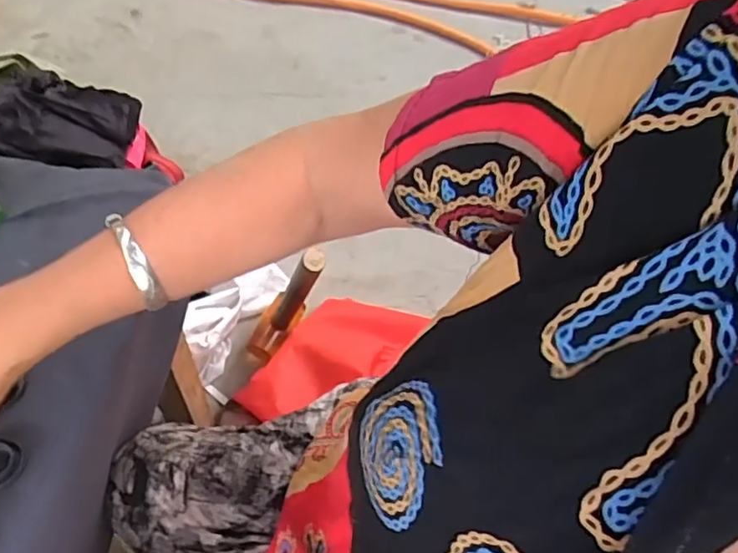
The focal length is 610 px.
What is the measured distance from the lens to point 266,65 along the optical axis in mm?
1392

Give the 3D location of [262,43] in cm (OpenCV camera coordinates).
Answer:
(-26.2, -56.7, 147.7)

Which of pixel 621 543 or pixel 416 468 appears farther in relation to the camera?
pixel 416 468

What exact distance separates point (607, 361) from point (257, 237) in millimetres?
217

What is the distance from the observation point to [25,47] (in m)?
1.31

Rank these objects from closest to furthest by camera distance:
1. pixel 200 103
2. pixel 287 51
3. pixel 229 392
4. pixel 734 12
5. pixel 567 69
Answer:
pixel 734 12
pixel 567 69
pixel 229 392
pixel 200 103
pixel 287 51

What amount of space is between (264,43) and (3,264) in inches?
46.14

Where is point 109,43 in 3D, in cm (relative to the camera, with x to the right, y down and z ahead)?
(-60.0, -53.8, 136.0)

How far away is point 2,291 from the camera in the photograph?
32.1 cm

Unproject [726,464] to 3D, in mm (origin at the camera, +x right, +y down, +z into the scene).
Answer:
(93, 50, 171)

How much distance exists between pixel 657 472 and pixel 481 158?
5.99 inches

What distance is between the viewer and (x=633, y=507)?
0.20 meters

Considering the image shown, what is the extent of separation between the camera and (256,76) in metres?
1.36

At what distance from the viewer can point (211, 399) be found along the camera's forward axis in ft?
3.01

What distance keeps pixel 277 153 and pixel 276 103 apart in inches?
40.11

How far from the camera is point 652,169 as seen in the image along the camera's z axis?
0.748 ft

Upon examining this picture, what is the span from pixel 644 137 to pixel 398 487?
174mm

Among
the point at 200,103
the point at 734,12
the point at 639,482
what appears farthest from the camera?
the point at 200,103

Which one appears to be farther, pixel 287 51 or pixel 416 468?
pixel 287 51

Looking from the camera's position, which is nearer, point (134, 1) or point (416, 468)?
point (416, 468)

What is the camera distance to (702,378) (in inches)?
7.48

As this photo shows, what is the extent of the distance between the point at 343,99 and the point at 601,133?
1.11m

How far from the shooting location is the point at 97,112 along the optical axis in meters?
0.95
